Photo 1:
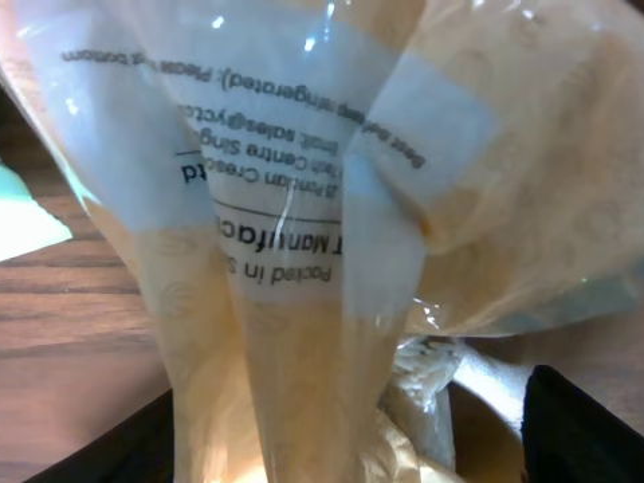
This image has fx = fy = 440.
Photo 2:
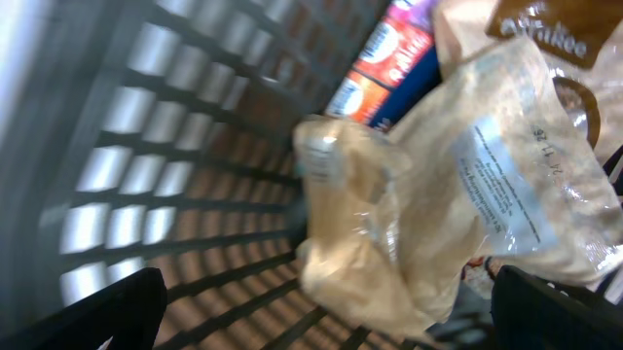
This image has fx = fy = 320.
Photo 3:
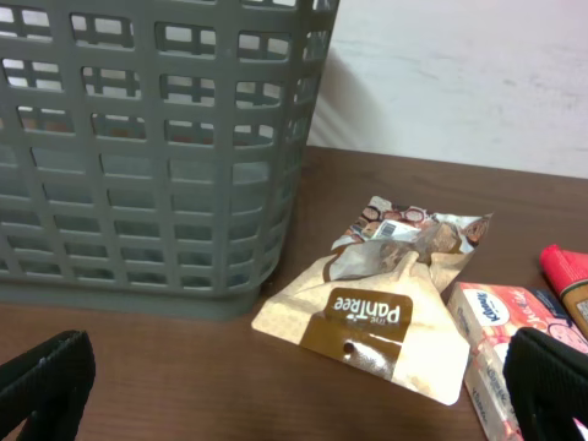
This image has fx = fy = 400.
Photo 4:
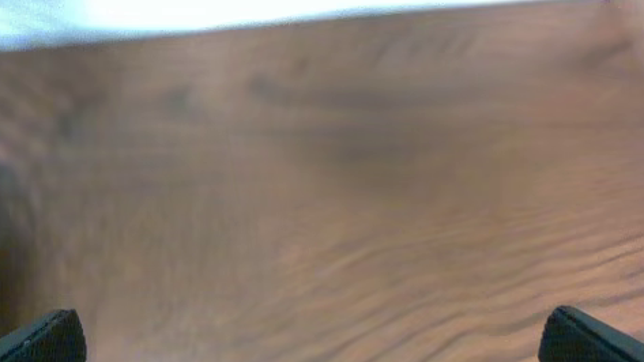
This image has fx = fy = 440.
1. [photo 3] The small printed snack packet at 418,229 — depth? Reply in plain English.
16.3 inches.
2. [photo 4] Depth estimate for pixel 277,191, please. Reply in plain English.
I'd estimate 14.2 inches.
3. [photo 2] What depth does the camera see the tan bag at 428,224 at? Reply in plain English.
8.2 inches from the camera.
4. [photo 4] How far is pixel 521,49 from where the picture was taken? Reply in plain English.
About 16.9 inches.
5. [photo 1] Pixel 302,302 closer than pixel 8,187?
Yes
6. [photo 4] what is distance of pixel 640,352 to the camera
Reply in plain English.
It's roughly 2.8 inches from the lens.
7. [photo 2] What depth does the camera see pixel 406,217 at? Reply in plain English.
The depth is 8.8 inches.
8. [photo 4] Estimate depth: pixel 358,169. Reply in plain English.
It's about 14.7 inches away.
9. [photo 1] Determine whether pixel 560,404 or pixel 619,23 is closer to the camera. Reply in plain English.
Pixel 619,23 is closer.
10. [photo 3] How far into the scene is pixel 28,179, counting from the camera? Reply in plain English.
The camera is 8.4 inches from pixel 28,179.
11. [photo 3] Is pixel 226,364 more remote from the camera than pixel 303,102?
Yes
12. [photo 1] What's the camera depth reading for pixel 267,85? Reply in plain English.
Depth: 2.0 inches.
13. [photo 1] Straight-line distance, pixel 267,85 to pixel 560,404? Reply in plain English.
They're about 2.6 inches apart.
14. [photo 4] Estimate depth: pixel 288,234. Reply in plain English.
I'd estimate 13.7 inches.
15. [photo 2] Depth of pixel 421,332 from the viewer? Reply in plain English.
The depth is 8.8 inches.
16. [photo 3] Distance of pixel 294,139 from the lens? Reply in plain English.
Somewhere near 8.9 inches.
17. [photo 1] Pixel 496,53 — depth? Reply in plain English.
I'd estimate 1.8 inches.
